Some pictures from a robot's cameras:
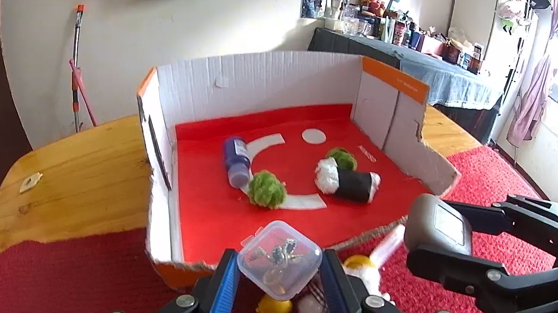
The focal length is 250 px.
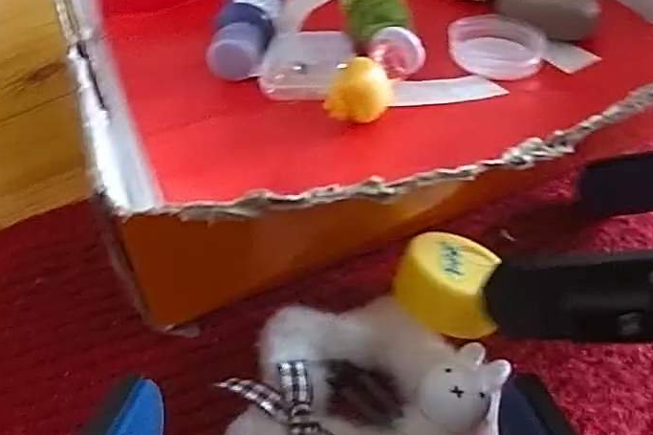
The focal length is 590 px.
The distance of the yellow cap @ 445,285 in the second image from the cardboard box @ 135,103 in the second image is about 155 mm.
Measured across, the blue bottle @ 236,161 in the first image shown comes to 26 mm.
